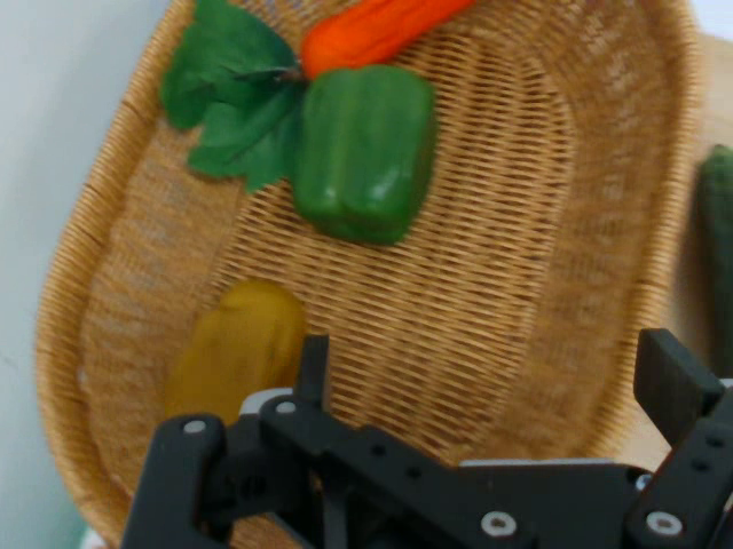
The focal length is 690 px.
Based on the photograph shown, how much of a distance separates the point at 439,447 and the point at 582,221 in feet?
0.43

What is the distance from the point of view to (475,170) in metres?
0.37

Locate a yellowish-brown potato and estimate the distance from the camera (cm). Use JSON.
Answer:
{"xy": [235, 344], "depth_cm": 30.3}

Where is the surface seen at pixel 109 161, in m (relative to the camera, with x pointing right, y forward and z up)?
(-0.122, 0.331, 0.053)

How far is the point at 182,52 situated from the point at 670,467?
1.038ft

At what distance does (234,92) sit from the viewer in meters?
0.38

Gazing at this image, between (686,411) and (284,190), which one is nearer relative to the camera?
(686,411)

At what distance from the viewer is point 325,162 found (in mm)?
321

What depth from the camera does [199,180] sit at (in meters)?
0.38

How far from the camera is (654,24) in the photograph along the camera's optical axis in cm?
31.7

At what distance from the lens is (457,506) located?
98mm

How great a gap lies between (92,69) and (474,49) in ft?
0.85

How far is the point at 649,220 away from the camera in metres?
0.28

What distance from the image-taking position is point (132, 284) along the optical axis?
0.35 metres

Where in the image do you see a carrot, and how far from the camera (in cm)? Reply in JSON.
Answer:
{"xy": [379, 29], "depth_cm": 35.8}

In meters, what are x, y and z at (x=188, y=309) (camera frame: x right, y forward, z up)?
(-0.096, 0.372, -0.019)

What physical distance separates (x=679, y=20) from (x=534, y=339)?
0.513 feet

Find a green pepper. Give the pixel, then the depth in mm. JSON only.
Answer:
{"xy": [364, 152], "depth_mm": 317}

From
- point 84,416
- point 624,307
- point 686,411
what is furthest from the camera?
point 84,416
